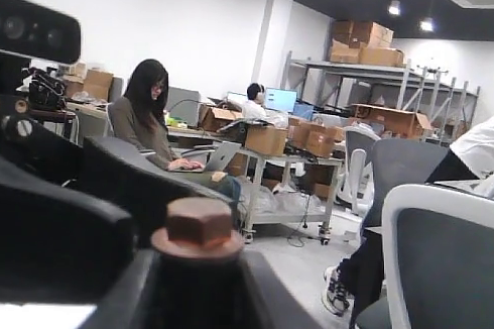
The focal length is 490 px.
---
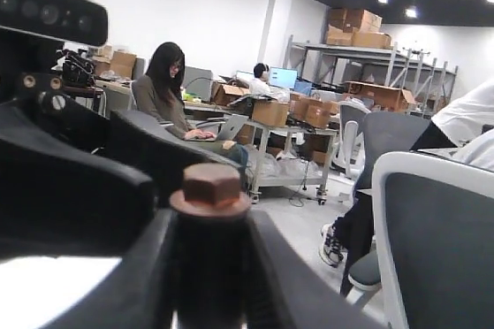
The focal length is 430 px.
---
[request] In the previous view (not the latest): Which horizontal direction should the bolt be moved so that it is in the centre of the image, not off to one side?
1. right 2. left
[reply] 1
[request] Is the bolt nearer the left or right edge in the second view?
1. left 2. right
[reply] 1
